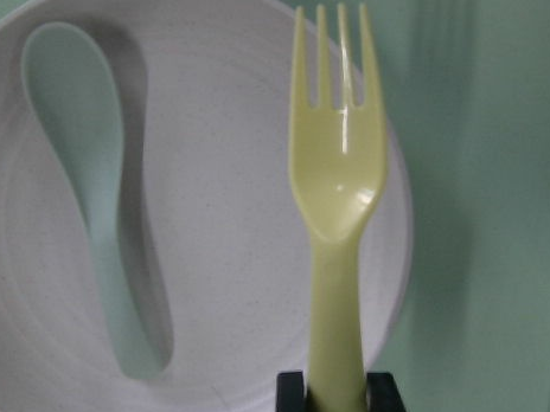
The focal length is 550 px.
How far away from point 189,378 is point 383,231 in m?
0.11

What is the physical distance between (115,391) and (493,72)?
0.21 m

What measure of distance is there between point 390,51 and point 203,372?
0.16 metres

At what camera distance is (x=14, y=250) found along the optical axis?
0.24 metres

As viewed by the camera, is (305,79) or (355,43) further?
(355,43)

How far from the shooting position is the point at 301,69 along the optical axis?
0.570 ft

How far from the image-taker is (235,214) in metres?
0.24

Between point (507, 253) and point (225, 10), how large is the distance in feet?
0.51

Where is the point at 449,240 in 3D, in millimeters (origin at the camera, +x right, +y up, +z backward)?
(76, -15, -236)

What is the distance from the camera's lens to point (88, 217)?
22.6 cm

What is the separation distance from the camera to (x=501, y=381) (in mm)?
240

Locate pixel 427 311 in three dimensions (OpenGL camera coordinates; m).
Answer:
(0.067, -0.047, -0.240)

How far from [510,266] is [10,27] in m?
0.22

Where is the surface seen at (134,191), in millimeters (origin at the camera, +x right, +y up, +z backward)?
(-60, 6, -238)

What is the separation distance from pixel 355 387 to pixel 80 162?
0.480 ft

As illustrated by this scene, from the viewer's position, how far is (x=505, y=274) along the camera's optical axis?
23.6 cm

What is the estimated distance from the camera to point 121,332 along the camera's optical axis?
0.754 feet

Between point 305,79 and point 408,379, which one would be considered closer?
point 305,79

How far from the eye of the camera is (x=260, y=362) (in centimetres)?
24.1

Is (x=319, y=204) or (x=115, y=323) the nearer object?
(x=319, y=204)

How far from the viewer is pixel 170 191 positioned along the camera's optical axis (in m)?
0.24
